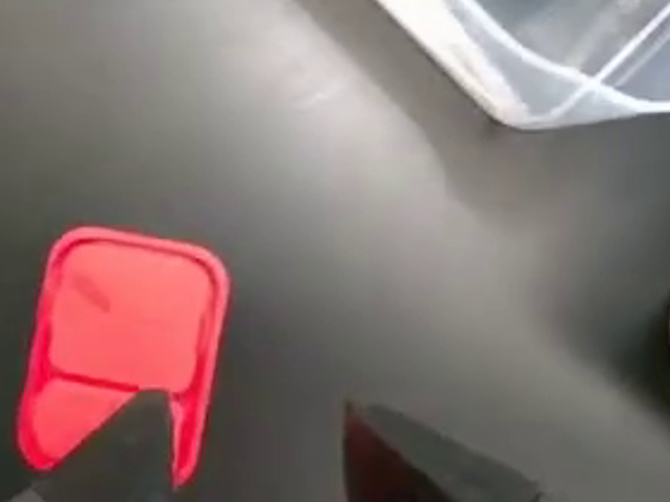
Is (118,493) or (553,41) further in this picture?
(553,41)

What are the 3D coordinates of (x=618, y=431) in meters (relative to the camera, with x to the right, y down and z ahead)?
(0.103, 0.068, 0.307)

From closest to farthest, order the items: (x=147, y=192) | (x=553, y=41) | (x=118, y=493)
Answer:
(x=118, y=493) → (x=147, y=192) → (x=553, y=41)

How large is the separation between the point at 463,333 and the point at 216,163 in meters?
0.110

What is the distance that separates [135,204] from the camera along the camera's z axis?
278 millimetres

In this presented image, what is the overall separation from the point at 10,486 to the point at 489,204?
0.205 m

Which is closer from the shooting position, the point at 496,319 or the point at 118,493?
the point at 118,493

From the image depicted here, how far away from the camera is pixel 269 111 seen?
0.288 meters

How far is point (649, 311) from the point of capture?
31.0 centimetres

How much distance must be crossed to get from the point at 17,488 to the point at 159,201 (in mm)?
119

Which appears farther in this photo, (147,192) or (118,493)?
(147,192)

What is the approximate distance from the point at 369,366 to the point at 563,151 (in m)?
0.107

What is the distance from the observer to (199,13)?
0.285 m

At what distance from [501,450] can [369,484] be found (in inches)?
8.51

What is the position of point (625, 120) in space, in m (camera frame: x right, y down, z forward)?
(0.104, -0.047, 0.312)

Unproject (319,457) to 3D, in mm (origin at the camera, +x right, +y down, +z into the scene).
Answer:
(-6, 77, 286)

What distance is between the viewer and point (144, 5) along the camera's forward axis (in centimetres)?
28.1

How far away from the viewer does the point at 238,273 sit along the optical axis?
0.930ft

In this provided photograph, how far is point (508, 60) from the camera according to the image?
0.255 m

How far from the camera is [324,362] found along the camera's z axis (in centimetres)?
28.8

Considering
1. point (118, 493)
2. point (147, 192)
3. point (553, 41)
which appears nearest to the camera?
point (118, 493)

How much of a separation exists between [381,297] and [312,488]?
75 millimetres

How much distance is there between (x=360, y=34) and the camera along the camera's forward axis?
295 mm
